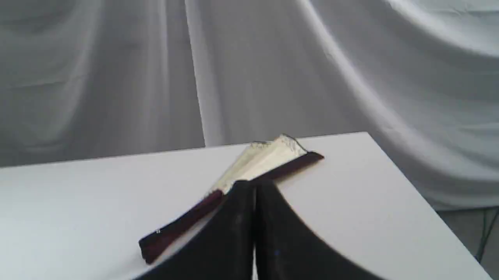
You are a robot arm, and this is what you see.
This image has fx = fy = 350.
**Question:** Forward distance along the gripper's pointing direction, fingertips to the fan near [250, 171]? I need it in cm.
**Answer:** Approximately 40.1 centimeters.

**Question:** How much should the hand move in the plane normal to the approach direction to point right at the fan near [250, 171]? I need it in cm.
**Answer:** 0.1 centimeters left / 19.8 centimeters down.

